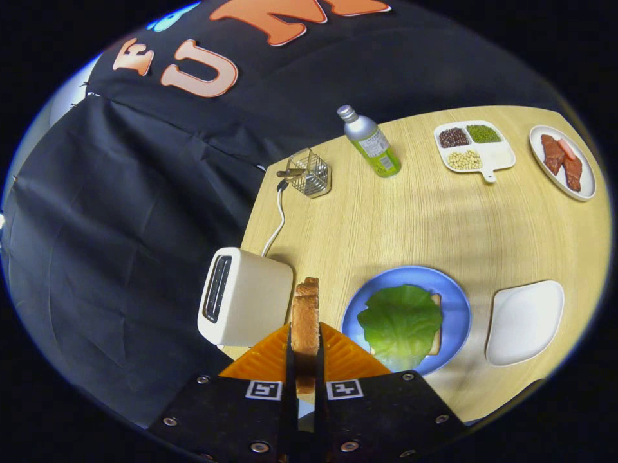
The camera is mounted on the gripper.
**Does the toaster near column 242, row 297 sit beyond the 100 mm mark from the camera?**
yes

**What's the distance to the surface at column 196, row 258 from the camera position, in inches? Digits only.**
32.9

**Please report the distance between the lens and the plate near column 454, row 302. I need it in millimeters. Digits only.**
231

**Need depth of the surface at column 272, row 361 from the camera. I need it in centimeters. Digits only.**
8.6

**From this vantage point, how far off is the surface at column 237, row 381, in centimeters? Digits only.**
6.0

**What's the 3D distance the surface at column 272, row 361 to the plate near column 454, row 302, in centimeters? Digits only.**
27.1

